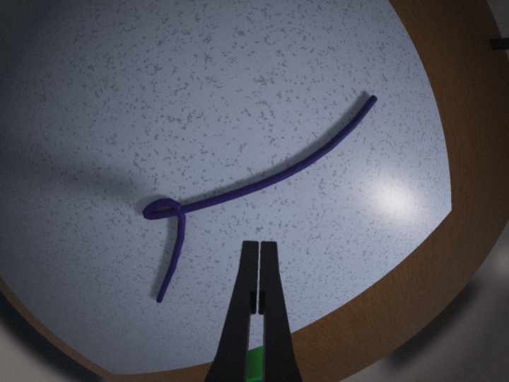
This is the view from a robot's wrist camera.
To point the jaws dead-on at point [164, 216], how much should they move horizontally and vertically in the gripper's own frame? Answer: Left 7.0 cm, then up 0.2 cm
Estimate the distance between the fingertips and point [423, 175]. Answer: About 19.2 cm
How far in the gripper's pointing direction does point [164, 216] lie beyond the fingertips? Answer: About 3.1 cm
Please say distance from gripper finger tip until point [200, 24]. Answer: About 15.3 cm
